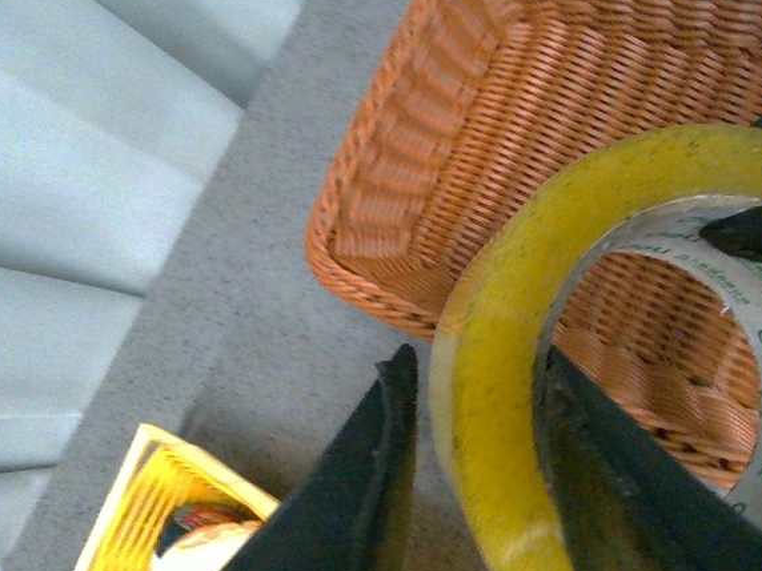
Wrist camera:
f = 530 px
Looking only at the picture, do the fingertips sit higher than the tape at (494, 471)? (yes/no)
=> yes
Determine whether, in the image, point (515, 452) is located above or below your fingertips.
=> below
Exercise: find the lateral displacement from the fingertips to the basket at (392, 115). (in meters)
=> 0.025 meters to the left
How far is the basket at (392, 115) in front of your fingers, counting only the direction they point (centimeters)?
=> about 22.0 centimeters
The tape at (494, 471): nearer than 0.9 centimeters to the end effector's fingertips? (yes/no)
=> no
